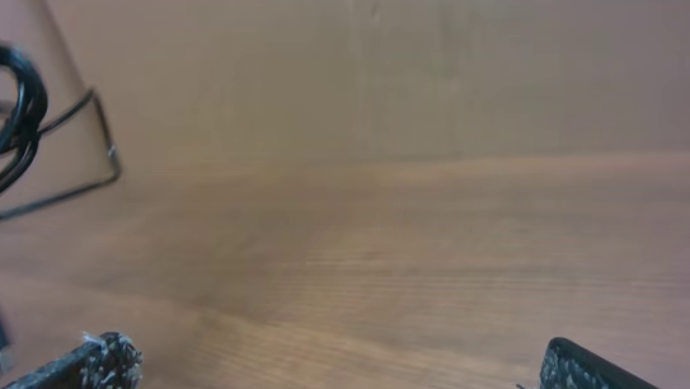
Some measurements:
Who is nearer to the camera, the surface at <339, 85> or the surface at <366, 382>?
The surface at <366, 382>.
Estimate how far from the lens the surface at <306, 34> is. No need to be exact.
65 cm.
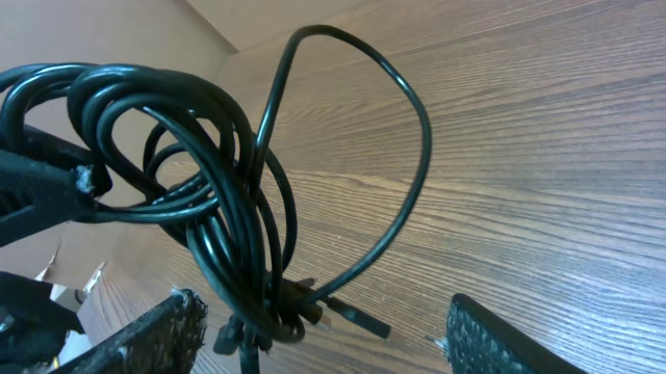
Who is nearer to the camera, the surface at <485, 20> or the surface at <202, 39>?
The surface at <485, 20>.
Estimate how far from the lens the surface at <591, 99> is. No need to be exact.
30 cm.
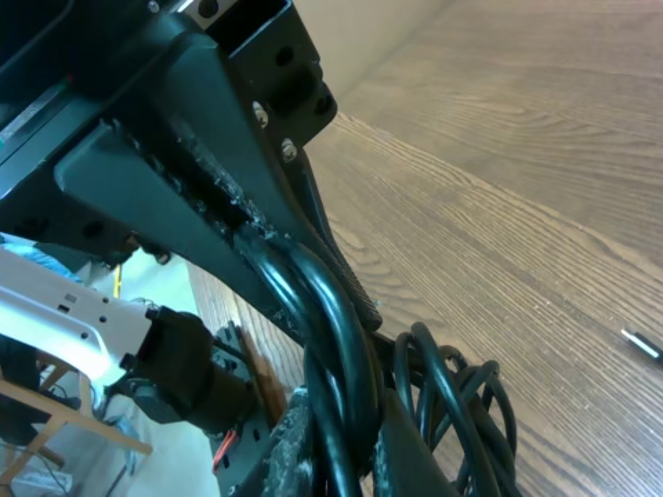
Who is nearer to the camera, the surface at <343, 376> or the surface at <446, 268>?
The surface at <343, 376>.
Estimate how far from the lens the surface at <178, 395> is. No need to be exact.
41 cm.
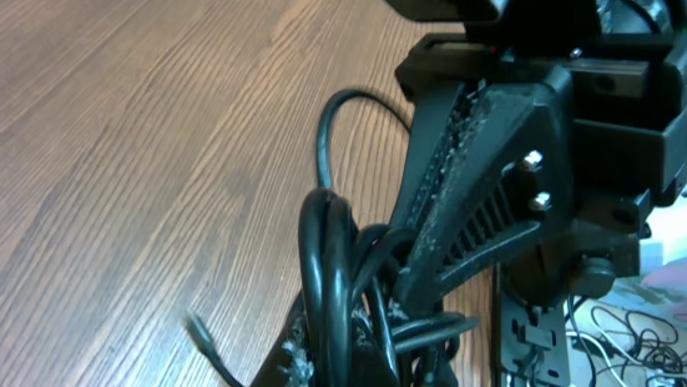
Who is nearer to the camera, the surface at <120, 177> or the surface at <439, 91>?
The surface at <439, 91>.
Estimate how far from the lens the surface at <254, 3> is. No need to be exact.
67 cm.
